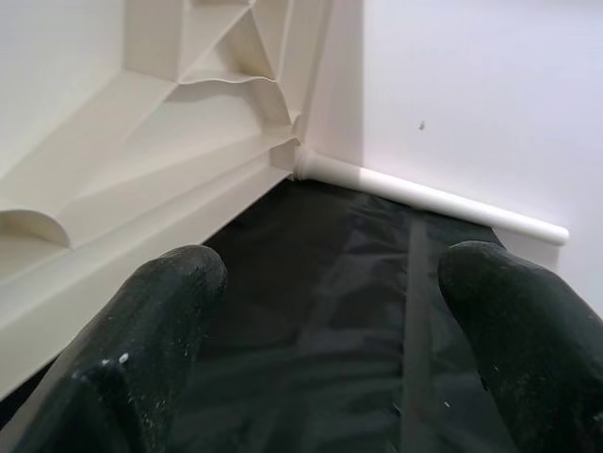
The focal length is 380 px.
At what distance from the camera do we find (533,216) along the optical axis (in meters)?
0.478

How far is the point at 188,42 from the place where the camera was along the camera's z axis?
0.206 metres

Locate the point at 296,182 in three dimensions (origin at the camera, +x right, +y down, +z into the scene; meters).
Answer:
(-0.008, -0.055, 0.530)

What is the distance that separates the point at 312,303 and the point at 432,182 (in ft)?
0.952

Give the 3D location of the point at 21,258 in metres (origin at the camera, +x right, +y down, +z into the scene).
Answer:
(-0.119, 0.015, 0.161)

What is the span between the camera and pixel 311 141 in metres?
0.545

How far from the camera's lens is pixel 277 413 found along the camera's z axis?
0.212 m

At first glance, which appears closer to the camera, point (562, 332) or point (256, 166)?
point (562, 332)

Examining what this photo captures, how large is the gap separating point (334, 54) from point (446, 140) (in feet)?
0.609

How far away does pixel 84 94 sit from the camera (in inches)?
7.43

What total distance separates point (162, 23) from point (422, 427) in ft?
0.847

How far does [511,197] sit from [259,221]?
320 millimetres

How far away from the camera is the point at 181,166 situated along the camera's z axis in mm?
296

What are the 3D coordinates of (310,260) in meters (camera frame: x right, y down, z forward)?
(0.008, 0.037, 0.361)

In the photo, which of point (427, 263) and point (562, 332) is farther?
point (427, 263)

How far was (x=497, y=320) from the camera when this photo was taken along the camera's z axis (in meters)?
0.076

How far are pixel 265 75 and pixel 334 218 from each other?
0.597 feet

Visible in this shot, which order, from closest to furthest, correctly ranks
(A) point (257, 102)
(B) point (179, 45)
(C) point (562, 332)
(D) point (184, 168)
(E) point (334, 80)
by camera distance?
(C) point (562, 332) < (B) point (179, 45) < (D) point (184, 168) < (A) point (257, 102) < (E) point (334, 80)

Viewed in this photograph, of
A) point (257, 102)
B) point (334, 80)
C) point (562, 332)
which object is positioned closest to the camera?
point (562, 332)

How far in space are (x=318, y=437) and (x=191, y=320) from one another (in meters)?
0.157

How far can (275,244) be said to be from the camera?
376mm

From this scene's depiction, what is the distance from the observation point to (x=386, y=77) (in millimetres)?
502

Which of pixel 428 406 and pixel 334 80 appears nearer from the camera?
pixel 428 406
